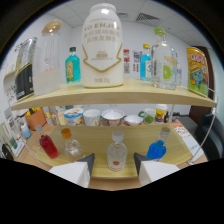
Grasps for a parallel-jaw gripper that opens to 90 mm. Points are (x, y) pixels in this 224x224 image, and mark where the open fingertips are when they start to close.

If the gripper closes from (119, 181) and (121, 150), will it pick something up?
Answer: No

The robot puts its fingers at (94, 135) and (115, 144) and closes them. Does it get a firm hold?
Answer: No

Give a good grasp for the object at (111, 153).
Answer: [[103, 145], [130, 148]]

